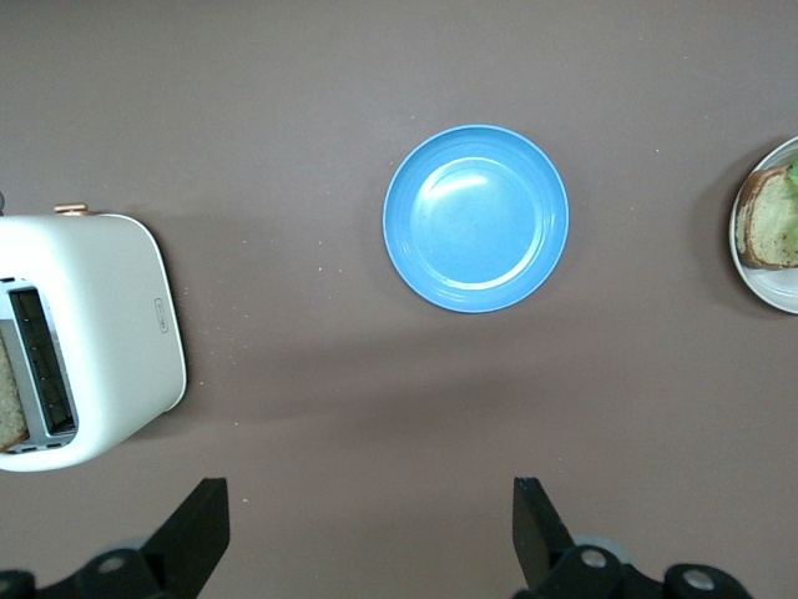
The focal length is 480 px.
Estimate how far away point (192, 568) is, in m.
0.12
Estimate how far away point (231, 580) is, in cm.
61.2
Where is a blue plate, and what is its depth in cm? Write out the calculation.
Location: (475, 217)
Edge pixels: (475, 125), (475, 312)
Size in pixels = 312 - 125 = 187 px
Physical size ≈ 19.9 cm
Depth = focal length × physical size / size in pixels = 480 × 19.9 / 187 = 51.1 cm
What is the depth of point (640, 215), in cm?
53.5
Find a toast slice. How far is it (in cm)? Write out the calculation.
Location: (766, 237)
Edge pixels: (766, 170), (766, 266)
Size in pixels = 266 - 170 = 96 px
Physical size ≈ 10.0 cm
Depth = focal length × physical size / size in pixels = 480 × 10.0 / 96 = 50.0 cm
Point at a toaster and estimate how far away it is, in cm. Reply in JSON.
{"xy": [90, 331], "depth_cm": 40.7}
